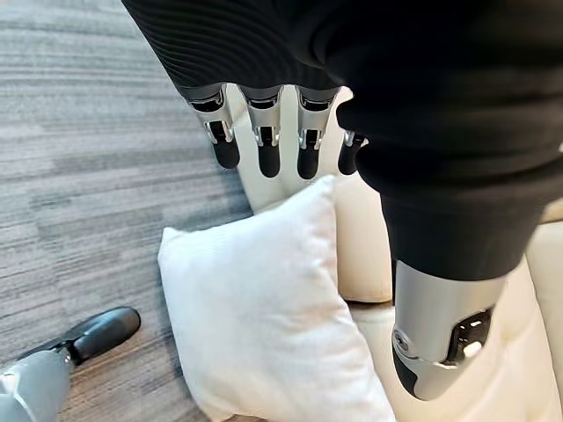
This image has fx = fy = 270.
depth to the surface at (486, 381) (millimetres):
491
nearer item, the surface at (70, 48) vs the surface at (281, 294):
surface at (281, 294)
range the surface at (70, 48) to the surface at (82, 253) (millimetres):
420
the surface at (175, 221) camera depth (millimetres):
611
